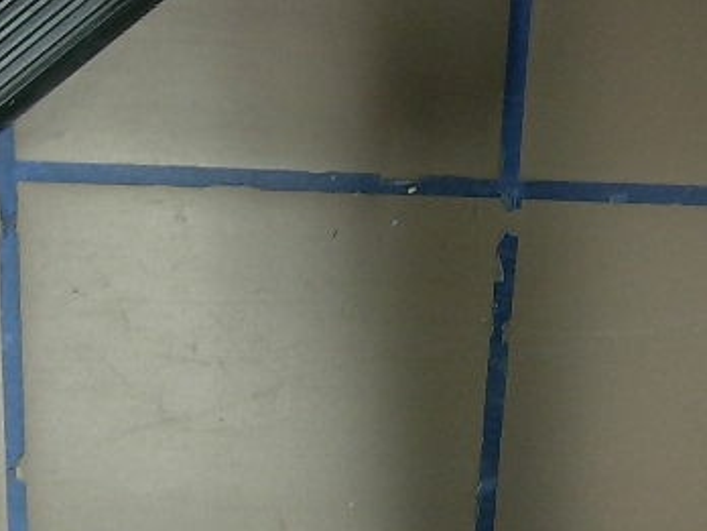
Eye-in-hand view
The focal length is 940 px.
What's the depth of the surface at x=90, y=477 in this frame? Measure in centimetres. 48.5 cm
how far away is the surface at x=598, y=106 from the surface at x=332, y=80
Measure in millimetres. 128 mm
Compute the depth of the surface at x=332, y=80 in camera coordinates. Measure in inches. 17.4 in
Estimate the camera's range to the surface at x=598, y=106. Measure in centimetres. 45.1 cm
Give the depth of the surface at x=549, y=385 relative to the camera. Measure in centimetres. 48.6 cm
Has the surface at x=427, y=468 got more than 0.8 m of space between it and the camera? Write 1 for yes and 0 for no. 0
